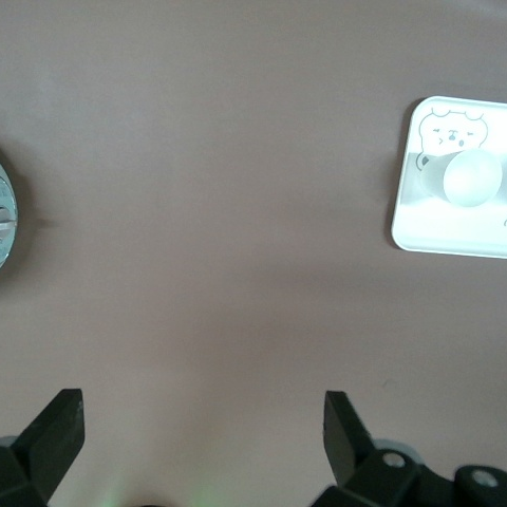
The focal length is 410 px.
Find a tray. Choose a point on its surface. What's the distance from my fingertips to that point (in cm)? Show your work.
Where the fingertips would meet: pixel (203, 412), depth ~ 16.4 cm
Tray: pixel (464, 240), depth ~ 61.9 cm
Ahead = object depth - fingertip depth = 61.9 - 16.4 = 45.5 cm
Right of the fingertips ~ 36.8 cm
Down from the fingertips ~ -8.9 cm
Total distance = sqrt(ahead**2 + right**2 + down**2) = sqrt(45.5**2 + 36.8**2 + (-8.9)**2) = 59.2 cm
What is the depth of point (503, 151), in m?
0.59
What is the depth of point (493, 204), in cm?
61.1
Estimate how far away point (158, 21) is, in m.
0.54
